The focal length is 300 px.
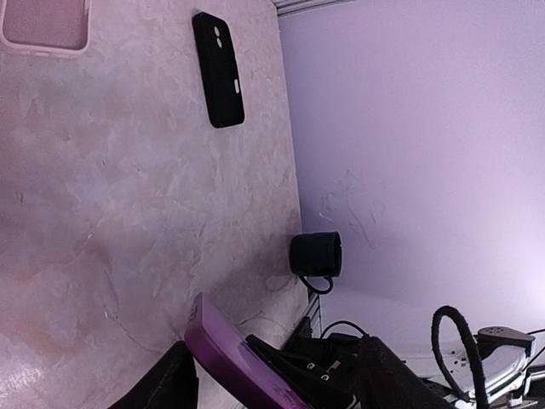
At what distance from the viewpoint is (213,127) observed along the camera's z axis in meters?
0.351

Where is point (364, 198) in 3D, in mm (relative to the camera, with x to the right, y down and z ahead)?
(209, -16, 675)

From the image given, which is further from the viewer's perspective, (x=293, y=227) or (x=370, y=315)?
(x=370, y=315)

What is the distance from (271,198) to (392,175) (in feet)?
1.021

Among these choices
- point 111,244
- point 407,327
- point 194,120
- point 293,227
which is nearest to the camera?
point 111,244

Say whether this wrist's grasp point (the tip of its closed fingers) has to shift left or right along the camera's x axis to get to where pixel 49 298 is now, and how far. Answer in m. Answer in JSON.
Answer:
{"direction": "left", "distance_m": 0.144}

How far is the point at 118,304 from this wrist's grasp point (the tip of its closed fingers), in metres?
0.165

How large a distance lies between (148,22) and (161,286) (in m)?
0.254

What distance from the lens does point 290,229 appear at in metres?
0.585

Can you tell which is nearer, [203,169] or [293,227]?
[203,169]

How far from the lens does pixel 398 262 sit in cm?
66.2

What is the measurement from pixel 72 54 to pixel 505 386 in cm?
54.2

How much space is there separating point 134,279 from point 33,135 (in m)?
0.136

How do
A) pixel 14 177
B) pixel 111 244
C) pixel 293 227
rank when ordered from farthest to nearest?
1. pixel 293 227
2. pixel 111 244
3. pixel 14 177

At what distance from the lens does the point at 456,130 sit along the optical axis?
57.5cm

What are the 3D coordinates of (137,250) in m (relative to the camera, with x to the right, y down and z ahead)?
(-0.112, 0.037, 0.230)

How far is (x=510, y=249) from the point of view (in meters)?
0.551

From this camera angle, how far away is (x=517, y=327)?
1.809 ft

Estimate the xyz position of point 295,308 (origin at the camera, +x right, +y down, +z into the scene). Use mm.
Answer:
(43, 205, 578)

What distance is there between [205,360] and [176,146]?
245mm

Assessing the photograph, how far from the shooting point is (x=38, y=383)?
0.125 m

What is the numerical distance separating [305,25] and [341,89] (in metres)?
0.198

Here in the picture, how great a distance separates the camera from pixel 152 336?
0.758 ft

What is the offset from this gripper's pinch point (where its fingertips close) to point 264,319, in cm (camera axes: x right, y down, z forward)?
(-1.6, 12.7, 35.0)

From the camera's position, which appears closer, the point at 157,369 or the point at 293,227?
the point at 157,369

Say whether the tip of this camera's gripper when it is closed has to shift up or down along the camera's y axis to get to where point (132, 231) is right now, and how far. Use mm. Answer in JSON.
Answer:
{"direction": "up", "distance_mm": 30}

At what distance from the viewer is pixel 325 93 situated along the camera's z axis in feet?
2.217
